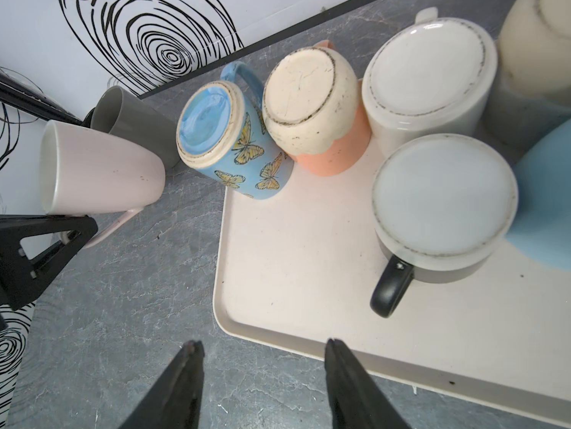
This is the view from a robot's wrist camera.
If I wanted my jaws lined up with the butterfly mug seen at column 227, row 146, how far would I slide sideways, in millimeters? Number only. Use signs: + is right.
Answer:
-29
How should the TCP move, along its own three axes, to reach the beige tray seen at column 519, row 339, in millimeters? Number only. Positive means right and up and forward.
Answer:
(185, -73, 59)
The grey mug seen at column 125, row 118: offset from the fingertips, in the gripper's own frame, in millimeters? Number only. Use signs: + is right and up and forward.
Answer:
(-181, 33, 296)
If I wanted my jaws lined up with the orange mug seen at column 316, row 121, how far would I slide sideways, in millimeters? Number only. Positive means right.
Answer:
44
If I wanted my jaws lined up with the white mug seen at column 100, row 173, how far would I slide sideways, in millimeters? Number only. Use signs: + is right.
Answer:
-148
